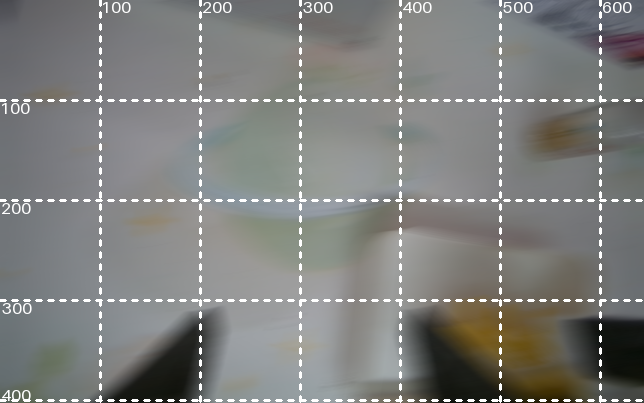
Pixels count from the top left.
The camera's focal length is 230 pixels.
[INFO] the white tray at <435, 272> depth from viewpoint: 10.3 inches
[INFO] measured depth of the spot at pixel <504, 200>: 11.3 inches
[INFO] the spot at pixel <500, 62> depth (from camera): 11.6 inches
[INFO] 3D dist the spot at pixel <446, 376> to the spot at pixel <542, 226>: 13.3 inches
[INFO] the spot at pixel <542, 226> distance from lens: 11.7 inches
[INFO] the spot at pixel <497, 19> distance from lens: 11.7 inches
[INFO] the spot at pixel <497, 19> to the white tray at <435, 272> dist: 12.5 inches
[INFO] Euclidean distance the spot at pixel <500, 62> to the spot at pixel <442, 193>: 7.3 inches
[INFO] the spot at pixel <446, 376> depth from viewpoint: 3.0 inches
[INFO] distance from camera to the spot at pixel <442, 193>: 10.6 inches
